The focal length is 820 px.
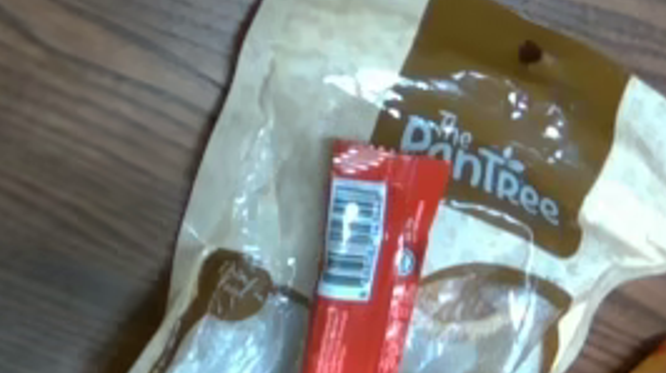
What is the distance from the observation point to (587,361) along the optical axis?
289mm

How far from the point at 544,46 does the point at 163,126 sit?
0.381 ft

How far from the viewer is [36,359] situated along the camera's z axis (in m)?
0.24

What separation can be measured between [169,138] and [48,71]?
0.04m

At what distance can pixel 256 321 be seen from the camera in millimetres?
241

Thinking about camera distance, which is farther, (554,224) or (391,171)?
(554,224)

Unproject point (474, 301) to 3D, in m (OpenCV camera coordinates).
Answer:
(0.040, 0.034, 0.243)

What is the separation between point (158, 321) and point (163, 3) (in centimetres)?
9.7

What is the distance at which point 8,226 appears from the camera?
233 mm

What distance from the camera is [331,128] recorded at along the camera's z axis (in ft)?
0.75

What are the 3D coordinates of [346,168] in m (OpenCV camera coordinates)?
(0.003, -0.005, 0.221)

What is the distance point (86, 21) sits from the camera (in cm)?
22.8

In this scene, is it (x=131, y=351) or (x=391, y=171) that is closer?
(x=391, y=171)

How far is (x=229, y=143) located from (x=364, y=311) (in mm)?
62

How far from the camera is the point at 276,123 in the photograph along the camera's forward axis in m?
0.23

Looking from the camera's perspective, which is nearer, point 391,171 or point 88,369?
point 391,171

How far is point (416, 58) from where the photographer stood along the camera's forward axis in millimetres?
237

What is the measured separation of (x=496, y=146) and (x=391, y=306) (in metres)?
0.06

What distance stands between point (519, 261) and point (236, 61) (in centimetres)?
10.1

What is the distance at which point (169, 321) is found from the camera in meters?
0.24

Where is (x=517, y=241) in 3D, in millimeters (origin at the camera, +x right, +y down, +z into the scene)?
(52, 16, 242)
